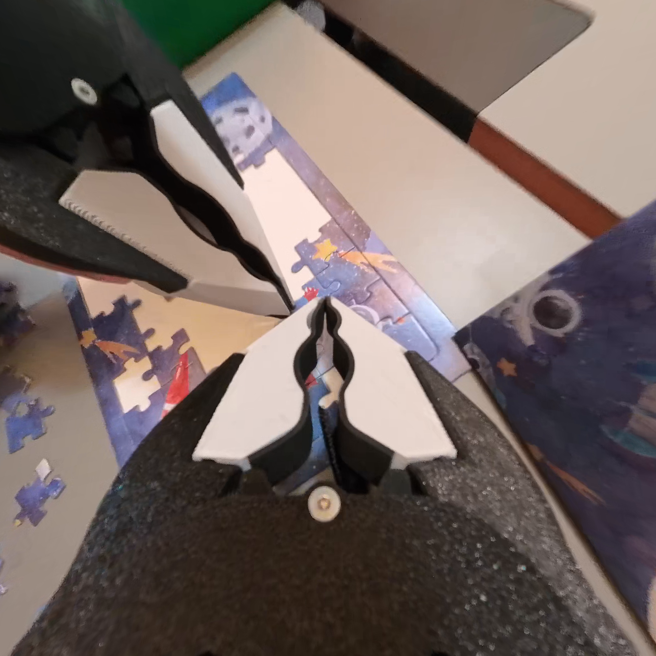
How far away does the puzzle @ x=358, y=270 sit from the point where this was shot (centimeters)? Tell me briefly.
The distance between the lens and the puzzle @ x=358, y=270 is 17.2 centimeters.

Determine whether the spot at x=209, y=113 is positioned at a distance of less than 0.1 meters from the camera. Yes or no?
No

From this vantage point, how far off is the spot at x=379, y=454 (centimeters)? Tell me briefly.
The range from the camera to the spot at x=379, y=454 is 6.6 centimeters.

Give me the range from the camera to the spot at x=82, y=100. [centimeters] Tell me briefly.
Measured from the camera, the spot at x=82, y=100 is 8.0 centimeters away.

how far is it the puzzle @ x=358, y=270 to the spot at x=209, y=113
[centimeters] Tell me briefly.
The distance from the puzzle @ x=358, y=270 to the spot at x=209, y=113 is 19.9 centimeters.

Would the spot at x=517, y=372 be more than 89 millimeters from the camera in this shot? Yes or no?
Yes

